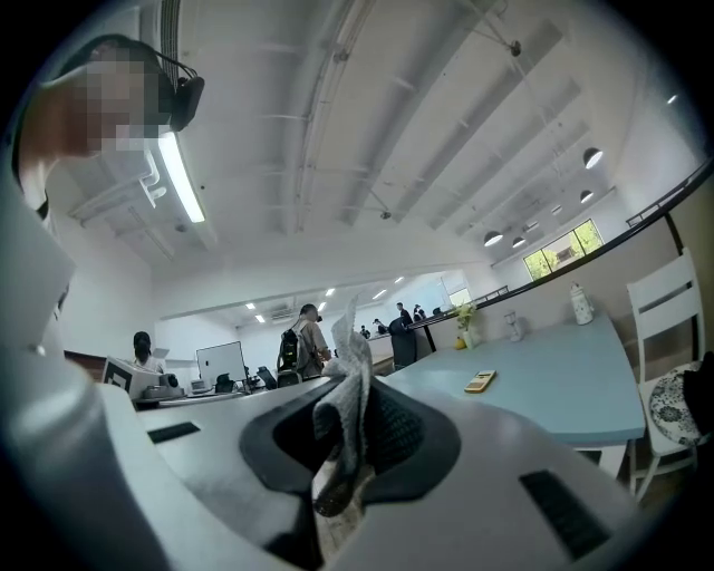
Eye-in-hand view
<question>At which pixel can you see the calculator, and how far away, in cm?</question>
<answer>(x=482, y=380), 49 cm</answer>
